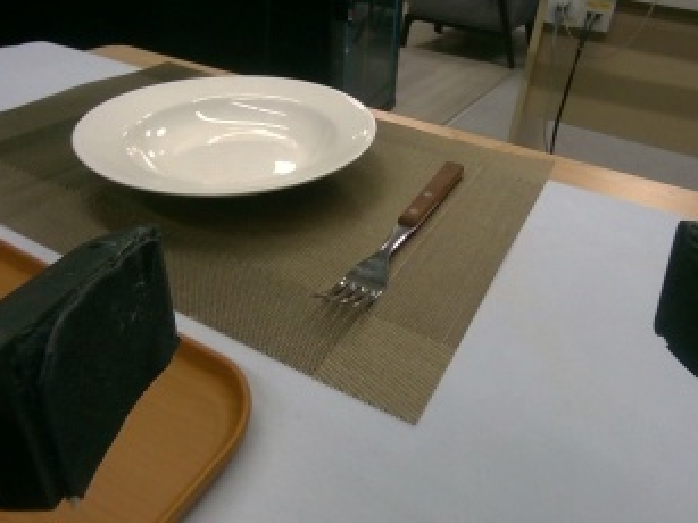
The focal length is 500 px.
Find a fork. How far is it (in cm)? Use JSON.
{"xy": [358, 289], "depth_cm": 27.5}
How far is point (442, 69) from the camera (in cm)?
310.8
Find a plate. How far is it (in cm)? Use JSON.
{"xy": [221, 135], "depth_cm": 41.0}
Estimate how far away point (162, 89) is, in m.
0.416
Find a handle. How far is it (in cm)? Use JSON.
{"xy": [444, 180], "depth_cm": 36.9}
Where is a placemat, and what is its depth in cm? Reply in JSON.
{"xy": [260, 248], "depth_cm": 30.3}
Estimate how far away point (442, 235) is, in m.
0.329
